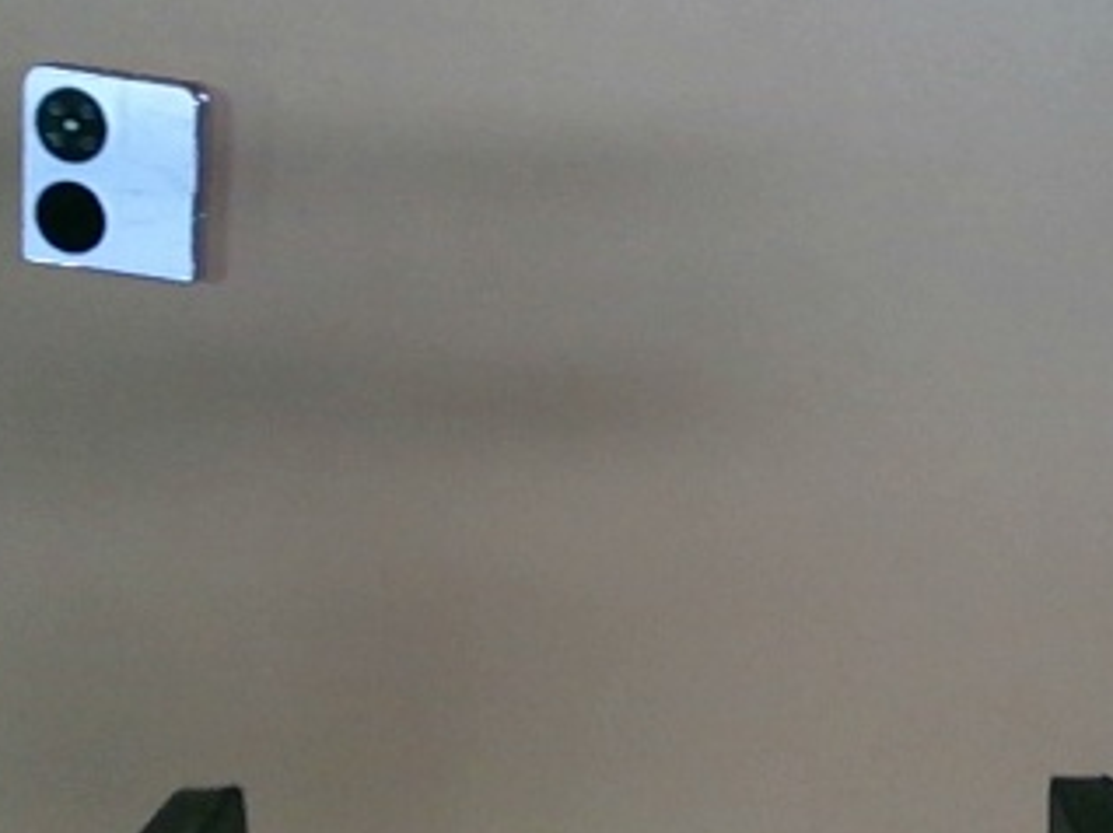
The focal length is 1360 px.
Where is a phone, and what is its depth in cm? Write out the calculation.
Location: (113, 138)
Edge pixels: (111, 269), (117, 73)
Size in pixels = √((117 − 111)² + (269 − 73)²) = 196 px
True size ≈ 8.4 cm
Depth = focal length × true size / size in pixels = 1360 × 8.4 / 196 = 58.3 cm
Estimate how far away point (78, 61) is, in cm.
57.3
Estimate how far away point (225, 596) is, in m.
0.631
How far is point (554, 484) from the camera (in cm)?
60.8
